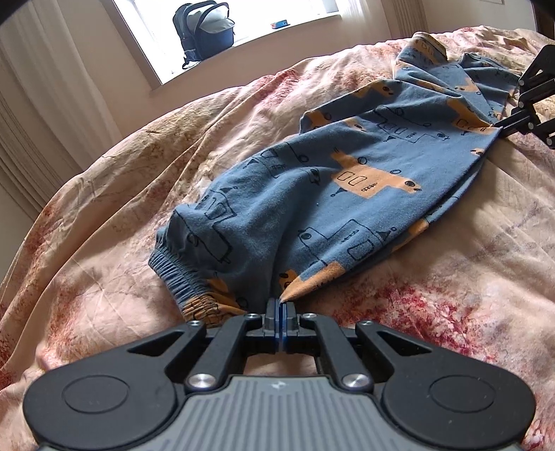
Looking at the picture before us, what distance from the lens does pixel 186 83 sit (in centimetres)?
136.7

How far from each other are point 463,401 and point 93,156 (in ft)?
5.96

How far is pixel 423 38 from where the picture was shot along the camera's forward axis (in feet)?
1.12

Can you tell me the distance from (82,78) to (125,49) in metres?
0.30

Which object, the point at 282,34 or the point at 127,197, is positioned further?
the point at 282,34

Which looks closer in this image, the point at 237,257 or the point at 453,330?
the point at 453,330

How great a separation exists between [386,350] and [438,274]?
112 millimetres

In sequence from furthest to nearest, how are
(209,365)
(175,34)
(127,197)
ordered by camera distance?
(175,34) > (127,197) > (209,365)

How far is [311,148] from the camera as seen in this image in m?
0.25

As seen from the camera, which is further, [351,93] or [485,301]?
[351,93]

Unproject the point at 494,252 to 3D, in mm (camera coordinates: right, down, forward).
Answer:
(159, 16, 145)

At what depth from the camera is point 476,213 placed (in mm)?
166

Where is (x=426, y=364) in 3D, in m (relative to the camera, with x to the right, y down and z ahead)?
(0.042, 0.038, 0.058)

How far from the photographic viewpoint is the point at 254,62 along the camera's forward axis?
1.41 metres

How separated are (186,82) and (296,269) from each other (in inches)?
62.69

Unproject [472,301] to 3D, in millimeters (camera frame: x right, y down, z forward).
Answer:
(126, 47, 131)

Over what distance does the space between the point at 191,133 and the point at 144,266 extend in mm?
239

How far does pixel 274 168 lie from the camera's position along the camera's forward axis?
0.23 metres

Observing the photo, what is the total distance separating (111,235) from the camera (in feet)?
1.02

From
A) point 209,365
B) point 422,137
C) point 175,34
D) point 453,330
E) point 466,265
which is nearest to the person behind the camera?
point 209,365

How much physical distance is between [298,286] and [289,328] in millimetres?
59

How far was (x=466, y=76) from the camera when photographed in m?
0.28

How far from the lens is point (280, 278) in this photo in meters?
0.17
